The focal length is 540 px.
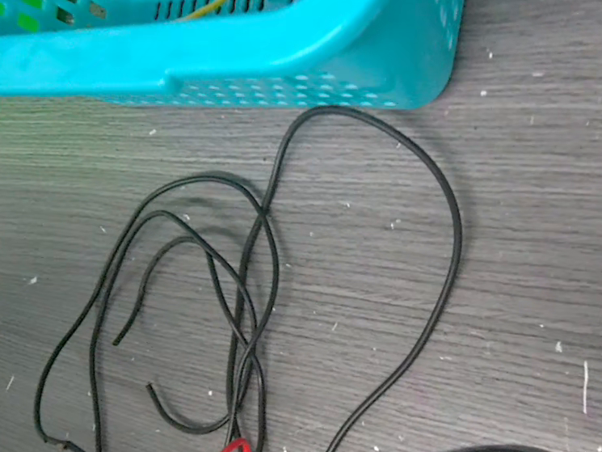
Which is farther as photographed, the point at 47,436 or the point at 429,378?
the point at 47,436

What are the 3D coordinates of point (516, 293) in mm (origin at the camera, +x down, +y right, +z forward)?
(22, 78, 186)

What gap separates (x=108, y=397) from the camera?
0.30 metres

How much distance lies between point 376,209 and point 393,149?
2.4 cm

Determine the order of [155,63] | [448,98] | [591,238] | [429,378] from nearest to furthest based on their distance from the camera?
[155,63] < [591,238] < [429,378] < [448,98]

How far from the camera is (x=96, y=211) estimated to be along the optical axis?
339 millimetres

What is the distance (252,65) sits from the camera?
0.434 ft

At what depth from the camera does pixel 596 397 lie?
16.1 cm

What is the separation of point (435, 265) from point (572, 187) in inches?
2.30

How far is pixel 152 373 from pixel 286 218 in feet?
0.34

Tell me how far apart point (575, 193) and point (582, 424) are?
0.251 ft

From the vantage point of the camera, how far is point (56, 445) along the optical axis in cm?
32.0

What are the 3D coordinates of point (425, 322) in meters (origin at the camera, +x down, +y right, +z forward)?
(0.035, 0.048, 0.206)

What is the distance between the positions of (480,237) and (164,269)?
0.17 m

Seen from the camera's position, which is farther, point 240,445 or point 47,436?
point 47,436

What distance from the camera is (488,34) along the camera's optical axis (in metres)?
0.22

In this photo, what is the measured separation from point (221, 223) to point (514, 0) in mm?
160

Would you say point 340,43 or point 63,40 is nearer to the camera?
point 340,43

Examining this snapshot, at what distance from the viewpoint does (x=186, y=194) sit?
0.986 ft

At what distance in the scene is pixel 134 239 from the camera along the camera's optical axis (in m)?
0.32

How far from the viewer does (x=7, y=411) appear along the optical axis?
354mm

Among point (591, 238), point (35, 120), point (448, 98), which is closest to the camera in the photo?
point (591, 238)

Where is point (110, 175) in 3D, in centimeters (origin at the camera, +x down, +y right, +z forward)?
(-2.2, -9.8, 33.8)
